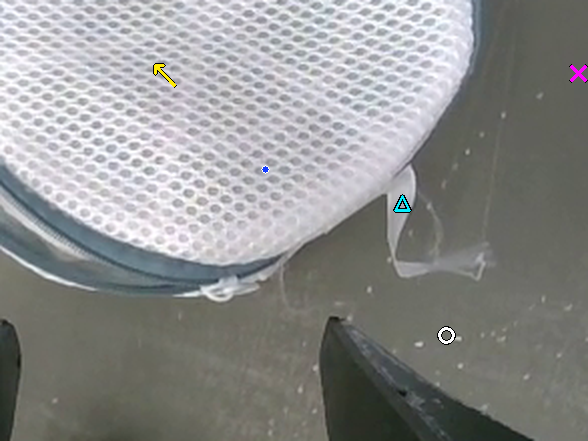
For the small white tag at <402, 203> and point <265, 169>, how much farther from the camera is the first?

12.5 centimetres

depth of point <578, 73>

34.0 centimetres

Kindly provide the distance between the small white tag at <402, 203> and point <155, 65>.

15.3 centimetres

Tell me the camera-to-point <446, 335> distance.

34.6 centimetres

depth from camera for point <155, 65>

22.6 centimetres

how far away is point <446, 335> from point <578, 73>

12.1 centimetres

